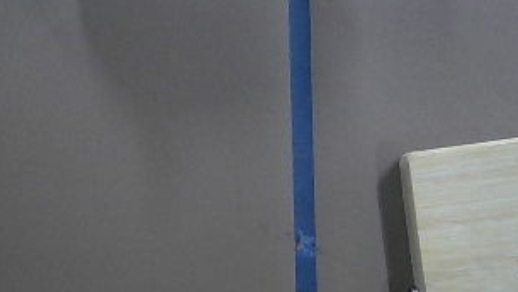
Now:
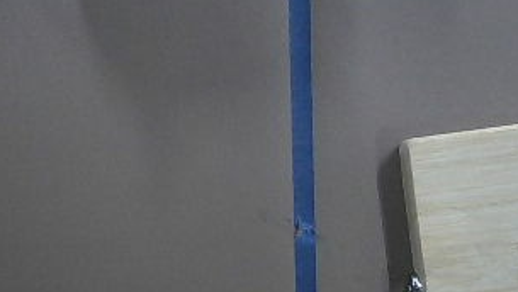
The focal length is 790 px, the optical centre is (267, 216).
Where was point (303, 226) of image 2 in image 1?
[303, 240]
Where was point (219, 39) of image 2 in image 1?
[220, 53]
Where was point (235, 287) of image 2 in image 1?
out of view
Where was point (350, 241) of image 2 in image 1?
[351, 254]
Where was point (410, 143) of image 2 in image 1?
[410, 157]
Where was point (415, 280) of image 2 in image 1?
out of view
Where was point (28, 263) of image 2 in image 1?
[29, 277]
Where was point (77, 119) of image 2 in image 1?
[78, 133]
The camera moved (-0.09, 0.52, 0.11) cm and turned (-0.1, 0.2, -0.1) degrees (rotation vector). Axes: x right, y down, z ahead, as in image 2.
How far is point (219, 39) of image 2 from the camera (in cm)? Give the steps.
In image 1: (220, 53)
Lens distortion: small
Corrected for the turn = (220, 53) rotated by (0.1, -0.2, 0.1) degrees = (218, 51)
Disparity in y = 51 - 39 = 12 px
Pixels from centre = 51 - 216 = -165 px
Depth = (focal length · move down - pixels from centre · move ahead) / disparity = (790 · 0.52 - (-165) · 0.11) / 12 = (410.8 - (-18.15)) / 12 = 428.95 / 12 = 35.7 cm
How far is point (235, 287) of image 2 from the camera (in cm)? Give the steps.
In image 1: out of view, so can't triangulate
Depth by eye ≈ 36.6 cm
